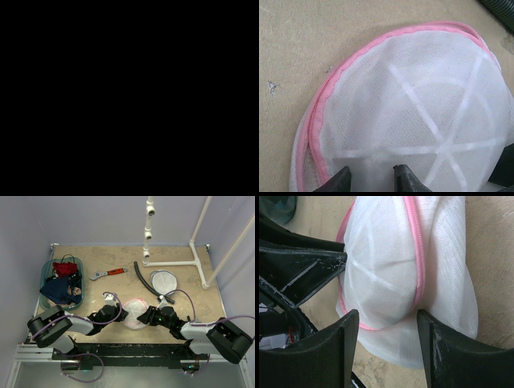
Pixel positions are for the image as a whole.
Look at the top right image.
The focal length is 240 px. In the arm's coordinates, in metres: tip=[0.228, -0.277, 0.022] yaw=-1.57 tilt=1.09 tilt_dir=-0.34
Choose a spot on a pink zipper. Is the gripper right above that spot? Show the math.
Pink zipper: at (319, 133)
Going straight down, the gripper lands at: (376, 170)
Offset right in the picture ≈ -0.035 m
Offset up in the picture ≈ 0.020 m
Picture right, in the arm's axes = (cos(yaw), sin(yaw)) = (cos(-1.57), sin(-1.57)) = (0.001, -1.000)
Picture up, in the arm's axes = (-sin(yaw), cos(yaw)) = (1.000, 0.001)
Move = offset right · picture right + offset up · picture up = -0.035 · (0.001, -1.000) + 0.020 · (1.000, 0.001) = (0.020, 0.035) m
New position = tip + move = (0.228, -0.277) + (0.020, 0.035) = (0.248, -0.242) m
Distance to move = √(0.020² + 0.035²) = 0.040 m
Lined up (within 0.02 m)? 0.040 ≥ 0.02, so no
